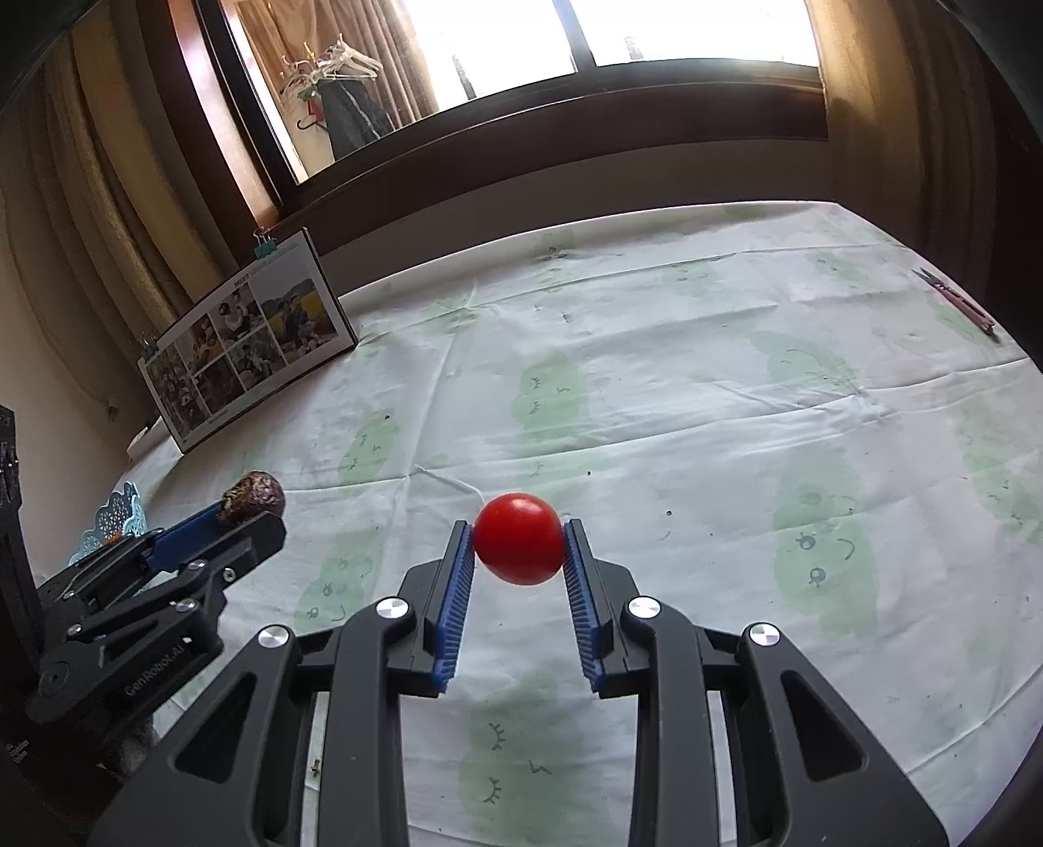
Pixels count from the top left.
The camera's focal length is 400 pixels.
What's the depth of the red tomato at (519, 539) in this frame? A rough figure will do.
Approximately 11 cm.
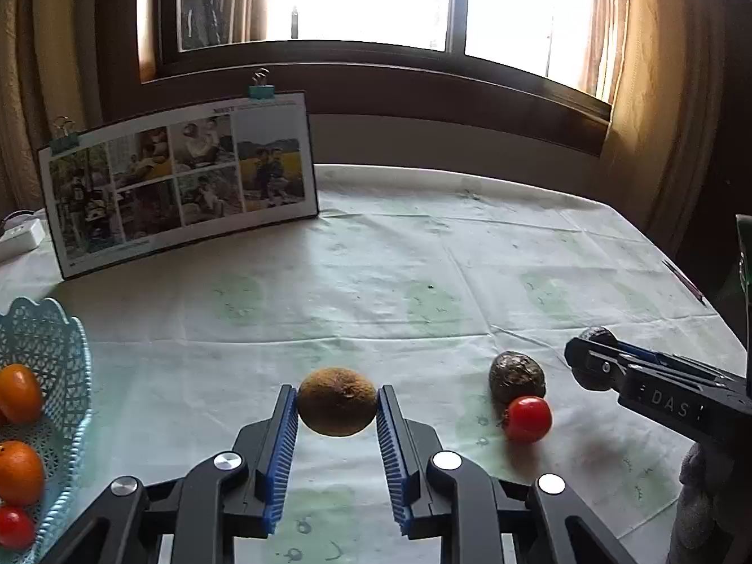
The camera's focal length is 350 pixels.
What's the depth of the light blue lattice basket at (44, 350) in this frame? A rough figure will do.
Approximately 18 cm.
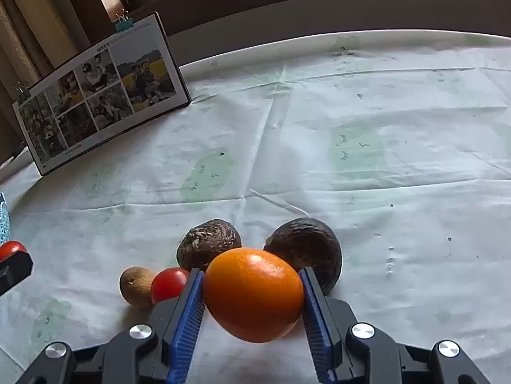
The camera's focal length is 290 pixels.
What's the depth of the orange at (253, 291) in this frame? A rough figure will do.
Approximately 10 cm.
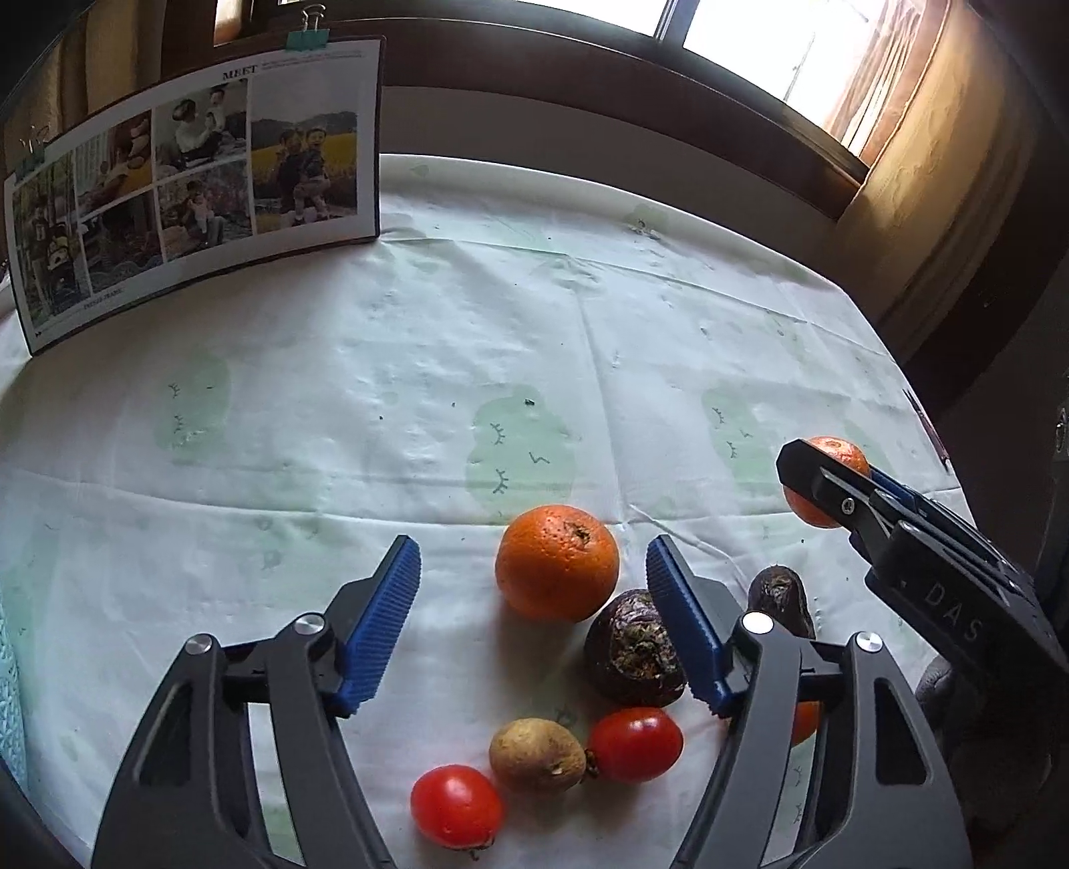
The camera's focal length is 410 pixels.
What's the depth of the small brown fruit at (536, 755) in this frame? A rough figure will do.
Approximately 9 cm.
